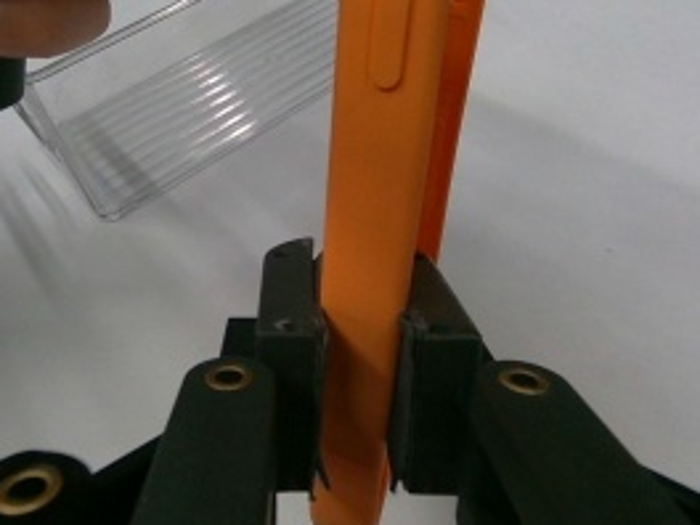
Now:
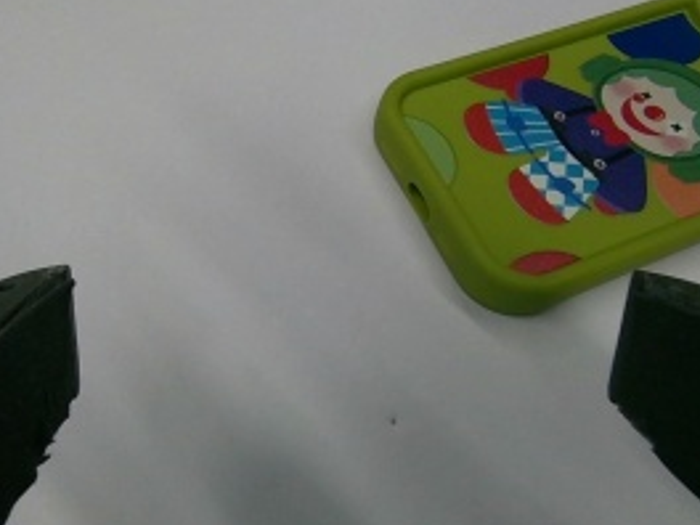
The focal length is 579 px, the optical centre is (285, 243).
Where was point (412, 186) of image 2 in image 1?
out of view
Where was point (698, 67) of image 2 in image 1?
out of view
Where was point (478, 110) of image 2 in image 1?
out of view
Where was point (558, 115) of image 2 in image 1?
out of view
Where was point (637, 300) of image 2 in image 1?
on the gripper
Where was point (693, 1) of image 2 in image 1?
out of view
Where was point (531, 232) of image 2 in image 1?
out of view
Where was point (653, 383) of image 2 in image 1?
on the gripper
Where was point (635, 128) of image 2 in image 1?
out of view
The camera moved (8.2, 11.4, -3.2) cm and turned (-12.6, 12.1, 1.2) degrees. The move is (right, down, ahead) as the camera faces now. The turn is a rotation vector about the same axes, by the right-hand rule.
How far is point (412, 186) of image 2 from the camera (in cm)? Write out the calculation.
In image 1: out of view, so can't triangulate
Depth by eye ~ 15.6 cm
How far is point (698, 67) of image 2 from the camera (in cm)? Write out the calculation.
In image 1: out of view, so can't triangulate
Depth by eye ~ 17.1 cm
